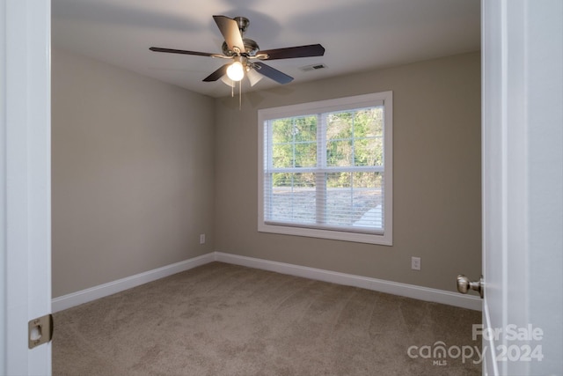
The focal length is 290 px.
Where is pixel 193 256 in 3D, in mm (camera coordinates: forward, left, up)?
(4109, 1272, -987)

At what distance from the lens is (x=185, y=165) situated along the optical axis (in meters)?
3.99

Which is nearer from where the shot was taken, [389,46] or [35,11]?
[35,11]

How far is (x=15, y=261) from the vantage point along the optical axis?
54 cm

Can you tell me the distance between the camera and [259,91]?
4.02m

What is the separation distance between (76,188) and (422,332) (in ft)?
11.3

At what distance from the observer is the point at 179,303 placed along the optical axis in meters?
2.87

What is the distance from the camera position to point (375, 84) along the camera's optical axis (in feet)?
10.6

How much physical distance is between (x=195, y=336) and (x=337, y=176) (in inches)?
89.6

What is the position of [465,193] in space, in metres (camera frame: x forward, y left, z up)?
(2.79, -1.80, -0.05)

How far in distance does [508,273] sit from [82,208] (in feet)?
11.2

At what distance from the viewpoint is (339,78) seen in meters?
3.44

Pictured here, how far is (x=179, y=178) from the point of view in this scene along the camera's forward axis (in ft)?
12.9

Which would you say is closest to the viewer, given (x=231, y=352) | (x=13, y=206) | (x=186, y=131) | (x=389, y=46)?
(x=13, y=206)

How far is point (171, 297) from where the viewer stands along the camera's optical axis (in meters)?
3.03

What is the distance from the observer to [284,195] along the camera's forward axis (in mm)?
3930

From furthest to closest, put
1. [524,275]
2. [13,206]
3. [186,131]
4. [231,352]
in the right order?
[186,131] → [231,352] → [13,206] → [524,275]

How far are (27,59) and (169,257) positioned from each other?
11.7 feet

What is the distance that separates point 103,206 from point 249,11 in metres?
2.45

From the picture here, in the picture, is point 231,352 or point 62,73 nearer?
point 231,352

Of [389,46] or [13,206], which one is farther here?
[389,46]

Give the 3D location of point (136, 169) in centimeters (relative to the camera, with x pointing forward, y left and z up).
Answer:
(338, 171, 22)

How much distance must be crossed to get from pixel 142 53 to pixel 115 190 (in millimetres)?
1489
